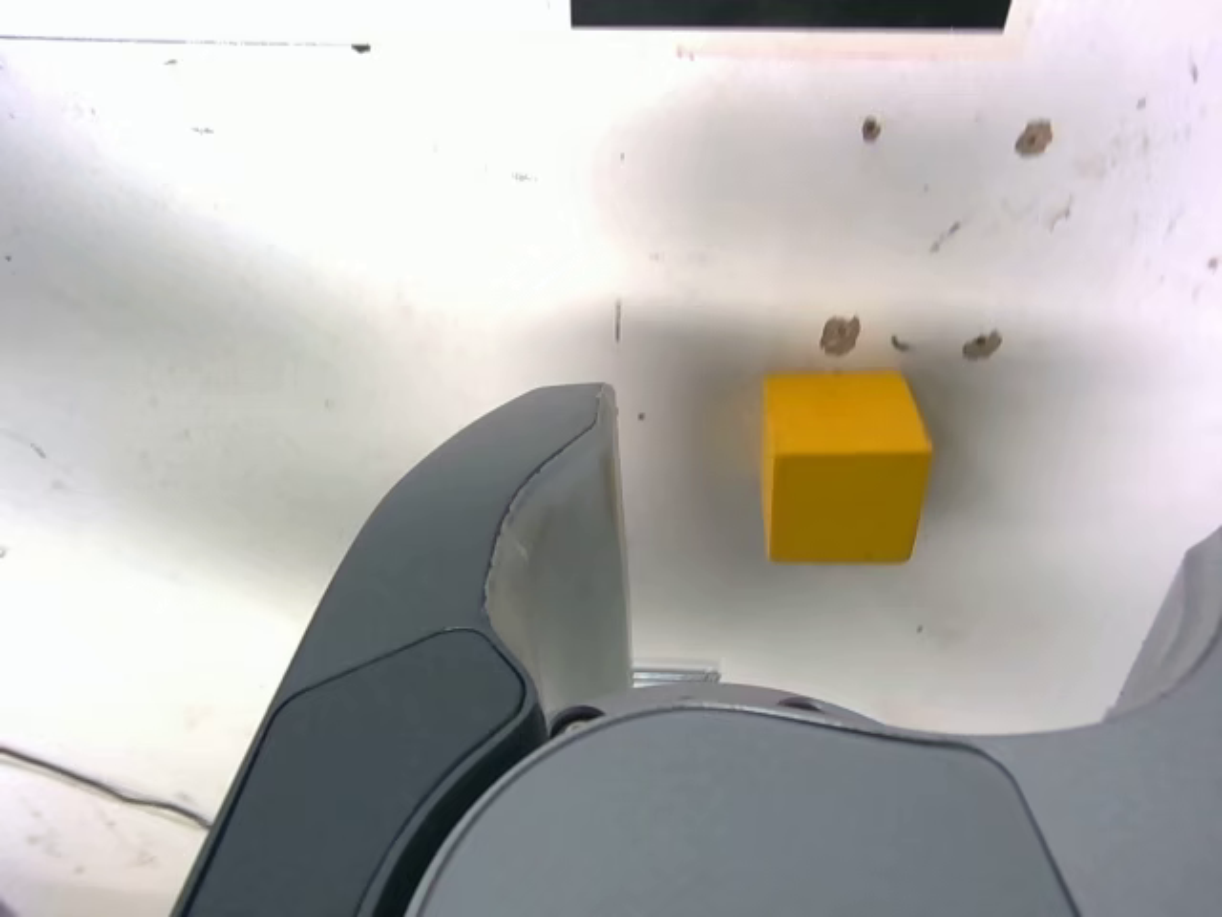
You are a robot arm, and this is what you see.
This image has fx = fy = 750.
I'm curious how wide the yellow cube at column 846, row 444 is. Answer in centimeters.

4.2 cm or so.

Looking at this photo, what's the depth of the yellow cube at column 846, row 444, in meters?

The camera is 0.193 m from the yellow cube at column 846, row 444.

